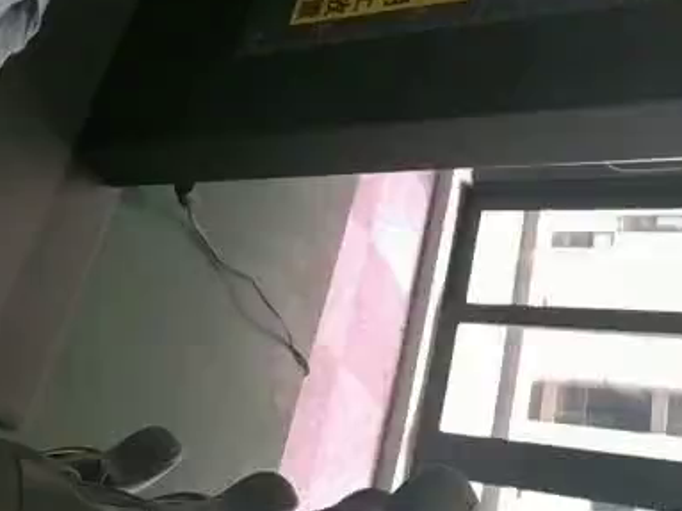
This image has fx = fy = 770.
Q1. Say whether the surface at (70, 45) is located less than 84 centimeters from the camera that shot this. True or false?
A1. True

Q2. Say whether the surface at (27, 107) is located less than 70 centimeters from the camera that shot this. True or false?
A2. True

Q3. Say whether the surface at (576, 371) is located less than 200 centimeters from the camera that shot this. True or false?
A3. False

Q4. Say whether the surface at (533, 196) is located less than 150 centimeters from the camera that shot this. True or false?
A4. False

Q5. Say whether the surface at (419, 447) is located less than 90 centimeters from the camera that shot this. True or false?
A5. False

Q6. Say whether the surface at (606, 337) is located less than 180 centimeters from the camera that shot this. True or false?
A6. False

